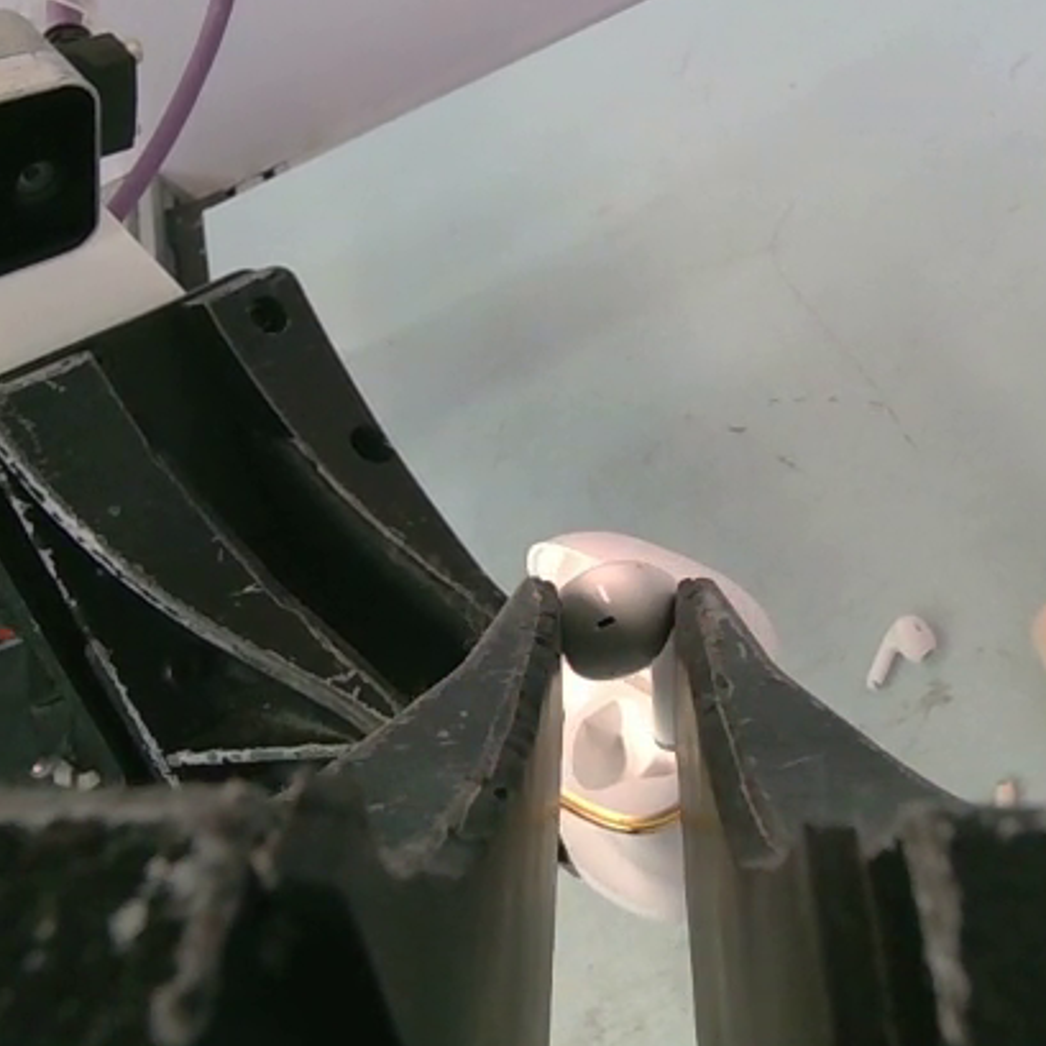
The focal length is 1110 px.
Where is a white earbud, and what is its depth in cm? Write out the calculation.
Position in the image: (911, 643)
Edge pixels: (867, 682), (925, 624)
Apparent span = sqrt((925 - 867)**2 + (682 - 624)**2) = 82 px
True span ~ 3.1 cm
Depth = focal length * true span / apparent span = 1110 * 3.1 / 82 = 42.0 cm
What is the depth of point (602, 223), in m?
0.607
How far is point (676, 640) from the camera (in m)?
0.132
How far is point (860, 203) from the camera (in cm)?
55.8
